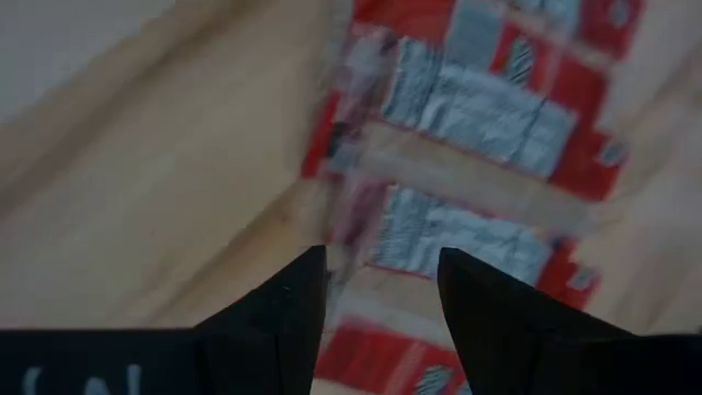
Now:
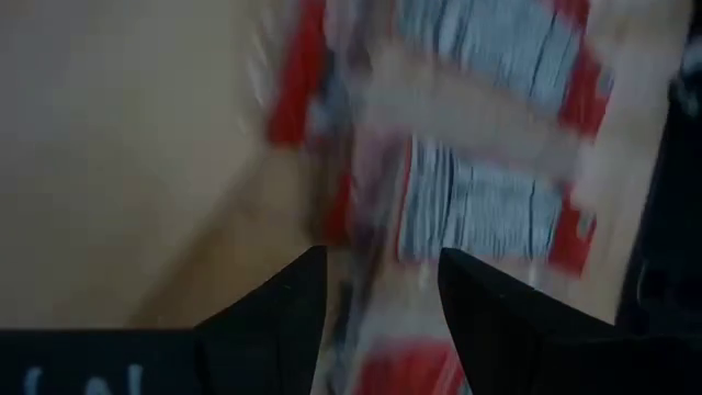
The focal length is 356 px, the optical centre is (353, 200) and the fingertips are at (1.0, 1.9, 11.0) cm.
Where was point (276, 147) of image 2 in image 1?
[306, 180]
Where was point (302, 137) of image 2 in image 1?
[316, 177]
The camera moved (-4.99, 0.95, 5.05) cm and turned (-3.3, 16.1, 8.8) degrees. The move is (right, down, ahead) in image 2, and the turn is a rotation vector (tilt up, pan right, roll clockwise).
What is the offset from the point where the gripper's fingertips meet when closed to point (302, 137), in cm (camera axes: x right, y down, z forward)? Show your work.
In image 1: (316, 177)
Lens distortion: small
Without the rotation = (316, 177) rotated by (3.3, -16.1, -8.8) degrees = (204, 168)
Shift in x = 204 − 302 = -98 px
Pixels from centre = 204 − 353 = -149 px
Depth = (focal length × move right − pixels from centre × move ahead) / shift = (356 × (-4.99) − (-149) × 5.05) / (-98) = (-1776.44 − (-752.45)) / (-98) = -1023.99 / (-98) = 10.4 cm
Right of the camera = (x − centre x) × depth / focal length = (302 − 353) × 10.4 / 356 = -1.5 cm
Down from the camera = (y − centre y) × depth / focal length = (137 − 200) × 10.4 / 356 = -1.8 cm
From the fingertips = (right, down, depth) − fingertips = (-1.5, -1.8, 10.4) − (1.0, 1.9, 11.0) = (-2.5, -3.7, -0.6) cm
If I closed now, would that point be between the fingertips? no
